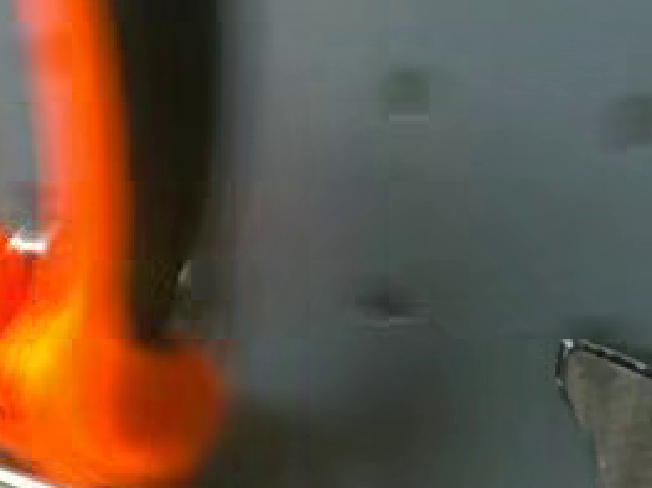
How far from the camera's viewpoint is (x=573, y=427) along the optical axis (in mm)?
116

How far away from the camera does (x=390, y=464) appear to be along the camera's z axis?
12.4cm

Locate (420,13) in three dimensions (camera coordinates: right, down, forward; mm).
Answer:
(10, -25, 111)

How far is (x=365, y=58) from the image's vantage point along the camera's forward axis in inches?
4.48

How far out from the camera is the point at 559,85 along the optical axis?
110 millimetres

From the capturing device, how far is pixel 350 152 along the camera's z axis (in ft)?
0.38

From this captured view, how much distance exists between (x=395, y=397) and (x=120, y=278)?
0.05 metres

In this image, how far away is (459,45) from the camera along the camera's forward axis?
0.365 feet

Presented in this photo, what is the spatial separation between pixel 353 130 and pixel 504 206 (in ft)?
0.06

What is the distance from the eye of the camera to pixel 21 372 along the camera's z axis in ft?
0.27

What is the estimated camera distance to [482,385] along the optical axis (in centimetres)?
11.8

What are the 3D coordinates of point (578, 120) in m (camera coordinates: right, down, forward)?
(0.026, -0.013, 0.110)

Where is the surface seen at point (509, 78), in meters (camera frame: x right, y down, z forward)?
(0.019, -0.018, 0.111)

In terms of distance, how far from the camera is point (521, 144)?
0.367 ft
